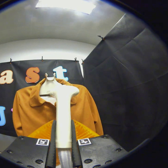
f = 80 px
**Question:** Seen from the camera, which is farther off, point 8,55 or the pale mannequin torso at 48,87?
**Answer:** point 8,55

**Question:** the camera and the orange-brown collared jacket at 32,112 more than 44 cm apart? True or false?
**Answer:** false

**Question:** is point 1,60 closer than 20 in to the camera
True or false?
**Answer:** false

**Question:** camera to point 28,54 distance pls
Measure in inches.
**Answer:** 38.2 in

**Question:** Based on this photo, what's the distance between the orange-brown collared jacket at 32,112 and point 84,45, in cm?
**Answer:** 218.1 cm

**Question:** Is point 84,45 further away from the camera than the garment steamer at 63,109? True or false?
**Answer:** true

